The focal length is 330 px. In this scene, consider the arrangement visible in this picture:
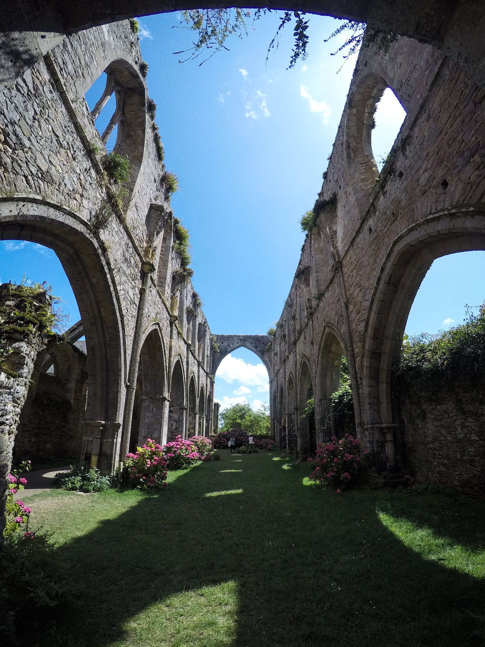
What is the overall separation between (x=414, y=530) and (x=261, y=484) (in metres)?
4.31

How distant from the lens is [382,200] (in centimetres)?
688

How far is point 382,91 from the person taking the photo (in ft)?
28.2

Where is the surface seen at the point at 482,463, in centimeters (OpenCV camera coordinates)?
(397, 232, 545)

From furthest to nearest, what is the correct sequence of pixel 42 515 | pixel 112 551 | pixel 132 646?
pixel 42 515
pixel 112 551
pixel 132 646

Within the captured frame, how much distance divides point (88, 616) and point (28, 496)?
451cm

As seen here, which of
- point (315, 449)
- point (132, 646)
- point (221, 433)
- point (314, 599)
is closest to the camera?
point (132, 646)

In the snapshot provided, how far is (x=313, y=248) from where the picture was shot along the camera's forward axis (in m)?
12.9

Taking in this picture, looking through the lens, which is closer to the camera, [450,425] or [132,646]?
[132,646]

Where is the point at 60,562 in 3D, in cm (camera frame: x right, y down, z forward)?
(-176, 230, 317)

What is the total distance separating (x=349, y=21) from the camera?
10.2ft

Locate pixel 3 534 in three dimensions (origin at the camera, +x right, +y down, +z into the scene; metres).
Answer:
(-1.86, 1.64, 2.55)

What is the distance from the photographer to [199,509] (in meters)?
5.77

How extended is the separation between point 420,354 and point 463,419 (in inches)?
64.2

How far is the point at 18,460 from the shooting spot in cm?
1083

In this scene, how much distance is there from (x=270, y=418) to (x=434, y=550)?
87.9ft

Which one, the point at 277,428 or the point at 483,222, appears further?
the point at 277,428

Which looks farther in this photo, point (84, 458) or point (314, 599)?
point (84, 458)

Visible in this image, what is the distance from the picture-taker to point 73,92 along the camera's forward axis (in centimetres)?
534

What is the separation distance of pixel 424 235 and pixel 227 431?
23637 millimetres

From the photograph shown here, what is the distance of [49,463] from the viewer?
39.4 ft

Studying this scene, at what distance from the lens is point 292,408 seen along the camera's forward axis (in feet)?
58.9

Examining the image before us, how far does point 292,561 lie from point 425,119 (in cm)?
640
